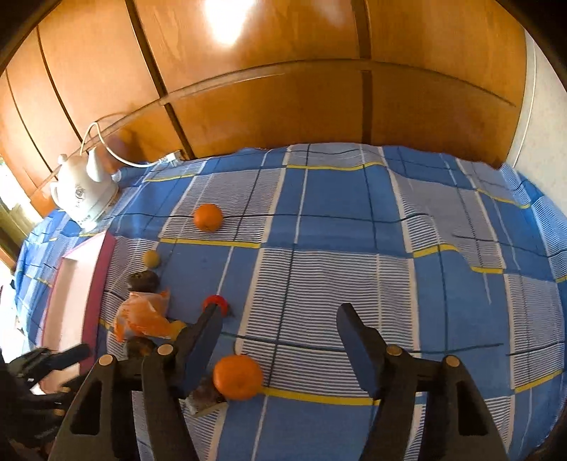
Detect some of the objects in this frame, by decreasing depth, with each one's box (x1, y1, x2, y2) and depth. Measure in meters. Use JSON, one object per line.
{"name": "orange fruit", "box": [193, 204, 223, 232], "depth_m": 0.270}
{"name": "small yellow ball", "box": [142, 250, 160, 268], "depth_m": 0.262}
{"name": "red ball", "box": [202, 295, 229, 317], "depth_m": 0.209}
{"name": "small yellow ball", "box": [169, 320, 187, 340], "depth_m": 0.192}
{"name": "orange plastic bag", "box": [114, 291, 186, 342], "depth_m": 0.177}
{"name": "orange fruit", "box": [213, 355, 263, 400], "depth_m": 0.147}

